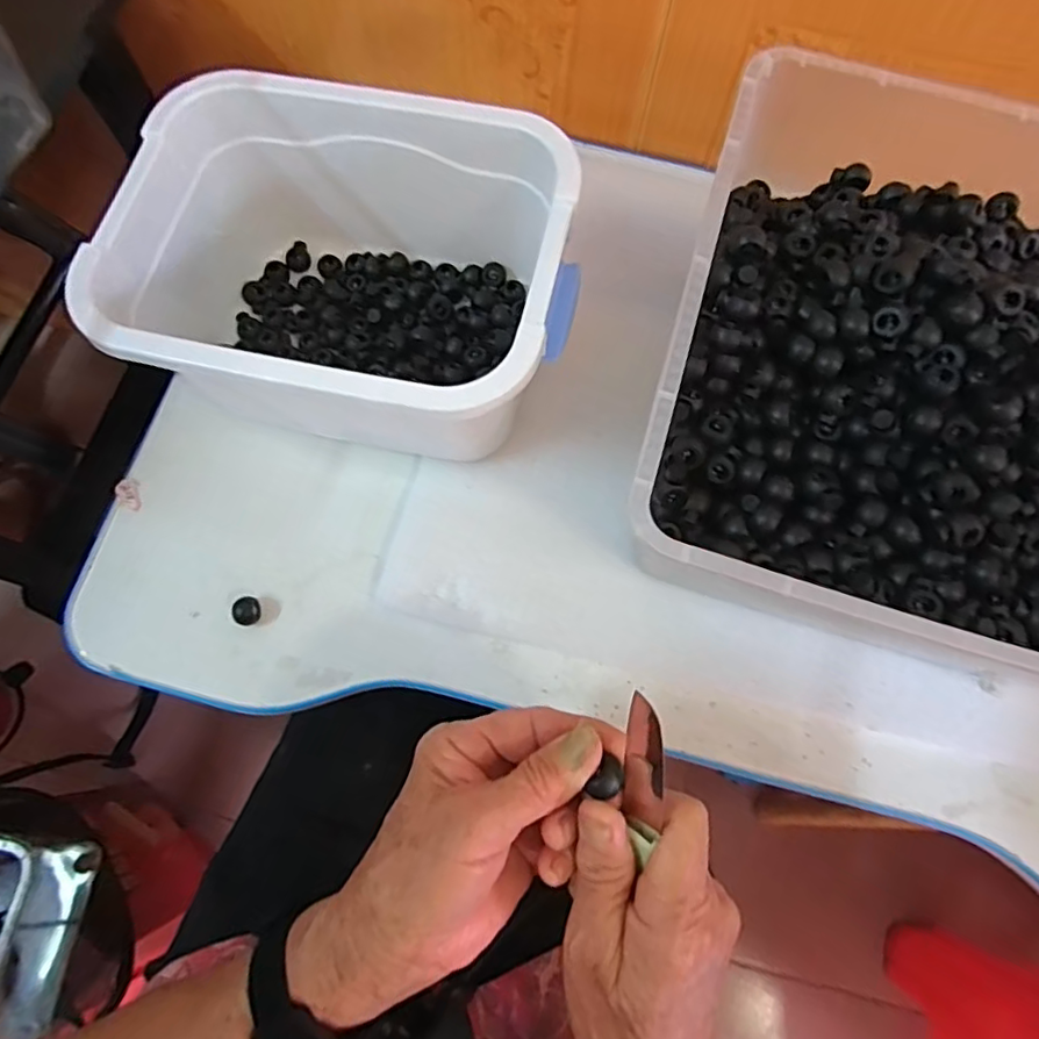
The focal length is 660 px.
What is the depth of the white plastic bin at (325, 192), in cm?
40.3
